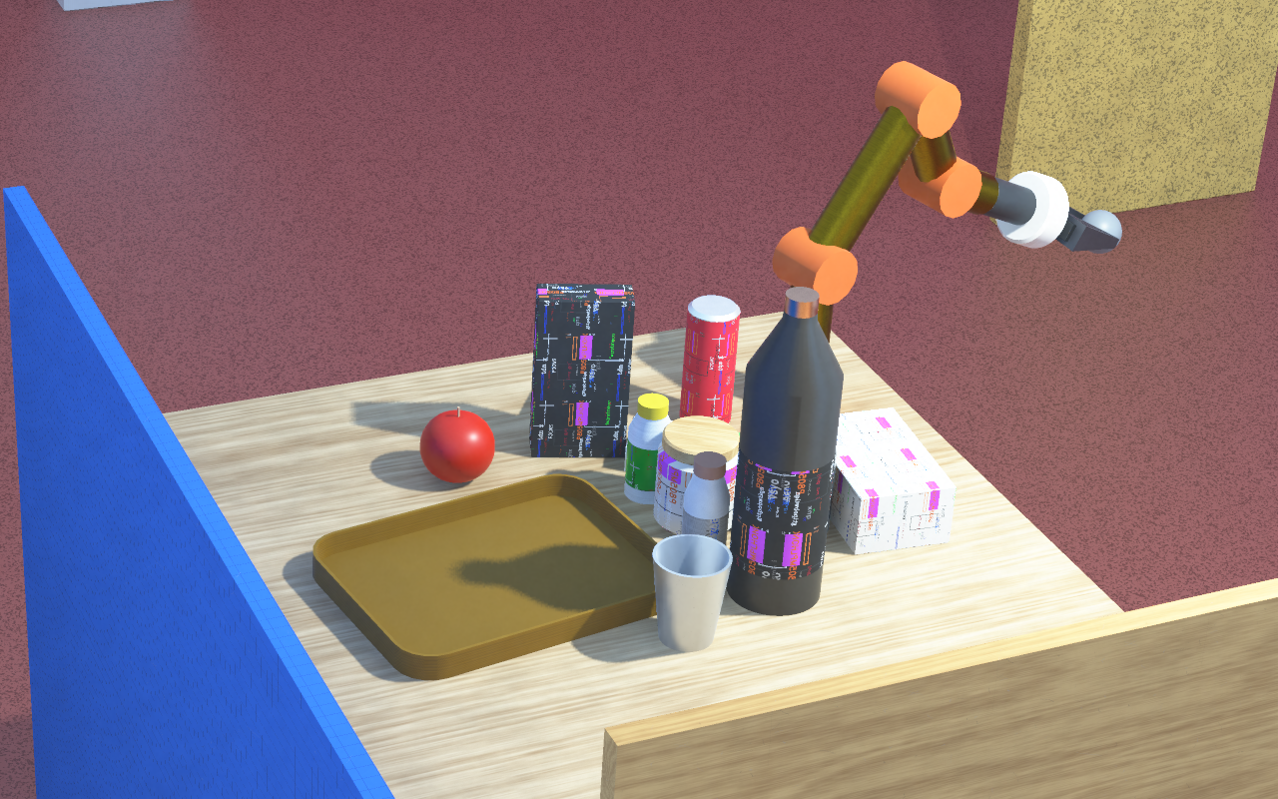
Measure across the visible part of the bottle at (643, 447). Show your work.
Actual size: about 11.1 cm
Edges: (633, 501), (655, 393)
Size in the image = sqrt((655 - 633)^2 + (501 - 393)^2) = 110 px
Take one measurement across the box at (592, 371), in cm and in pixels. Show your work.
Actual size: about 9.7 cm
Edges: (532, 368), (630, 373)
Size in the image = sqrt((630 - 532)^2 + (373 - 368)^2) = 98 px
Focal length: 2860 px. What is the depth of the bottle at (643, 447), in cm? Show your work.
Distance from the camera = focal length * actual size / size in the image = 2860 * 11.1 / 110 = 288.6 cm
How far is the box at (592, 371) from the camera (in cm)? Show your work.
Distance from the camera = focal length * actual size / size in the image = 2860 * 9.7 / 98 = 283.1 cm
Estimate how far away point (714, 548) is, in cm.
257.7
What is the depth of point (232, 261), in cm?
486.5
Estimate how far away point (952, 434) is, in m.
4.494
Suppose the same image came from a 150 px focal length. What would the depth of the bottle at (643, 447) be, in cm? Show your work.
Distance from the camera = focal length * actual size / size in the image = 150 * 11.1 / 110 = 15.1 cm
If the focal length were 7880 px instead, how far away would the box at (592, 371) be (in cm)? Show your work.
Distance from the camera = focal length * actual size / size in the image = 7880 * 9.7 / 98 = 780.0 cm
